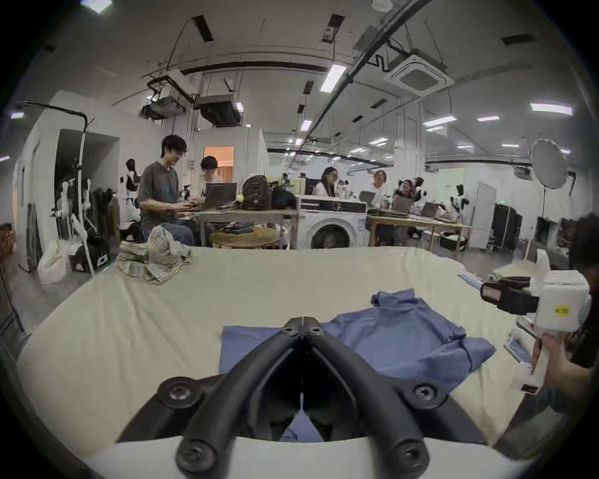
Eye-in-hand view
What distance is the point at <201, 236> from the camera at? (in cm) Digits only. 155.4
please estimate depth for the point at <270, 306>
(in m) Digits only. 0.501
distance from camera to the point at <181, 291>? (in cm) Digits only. 50.1
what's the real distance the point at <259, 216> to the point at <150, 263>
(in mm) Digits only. 907
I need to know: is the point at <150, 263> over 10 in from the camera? Yes
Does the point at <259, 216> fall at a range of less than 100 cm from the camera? No
